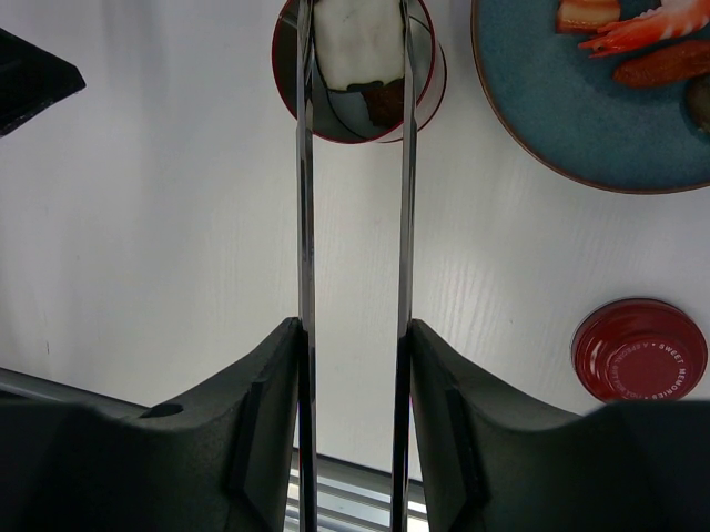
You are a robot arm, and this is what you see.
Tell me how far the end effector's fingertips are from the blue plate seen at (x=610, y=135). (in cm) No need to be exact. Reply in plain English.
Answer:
The gap between the jaw tips and the blue plate seen at (x=610, y=135) is about 22 cm.
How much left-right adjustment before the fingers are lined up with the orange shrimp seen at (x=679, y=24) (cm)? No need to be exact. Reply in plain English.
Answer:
The lateral shift required before the jaws line up with the orange shrimp seen at (x=679, y=24) is 18 cm right.
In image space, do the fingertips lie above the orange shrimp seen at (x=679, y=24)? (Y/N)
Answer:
N.
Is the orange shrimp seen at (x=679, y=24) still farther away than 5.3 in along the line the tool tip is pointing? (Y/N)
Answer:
Y.
